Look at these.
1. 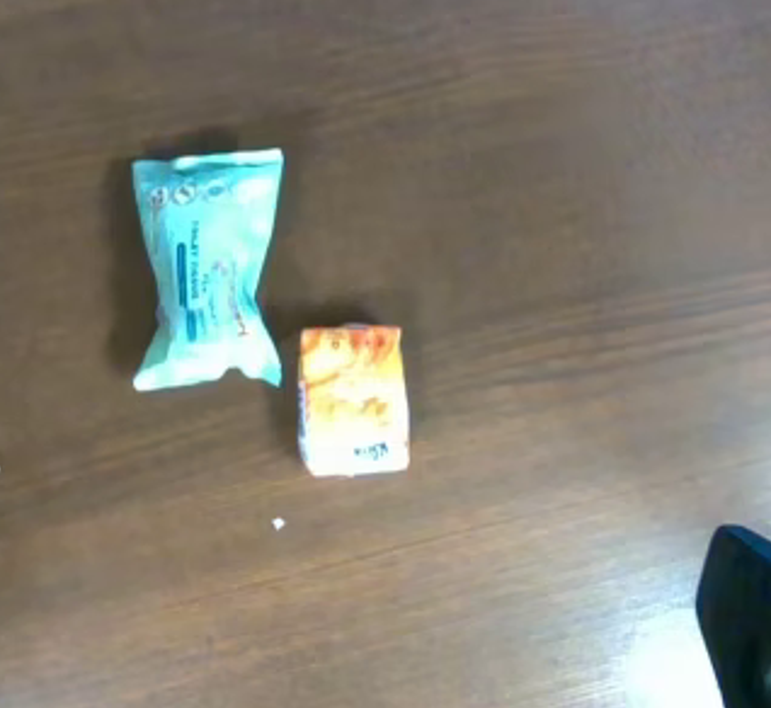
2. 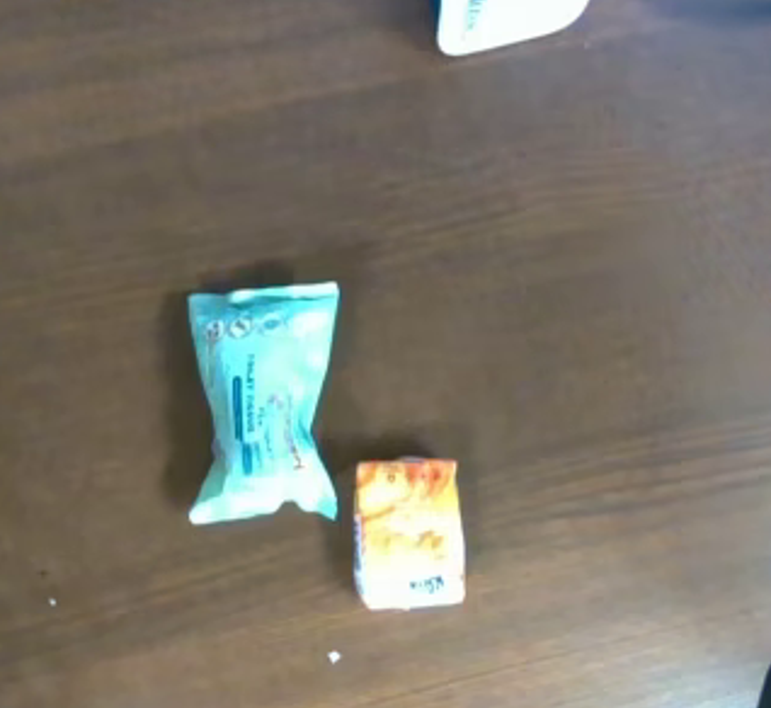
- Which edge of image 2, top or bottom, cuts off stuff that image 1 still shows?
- Bottom
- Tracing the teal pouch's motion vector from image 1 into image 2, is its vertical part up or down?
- Down
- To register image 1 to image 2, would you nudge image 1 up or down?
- Down
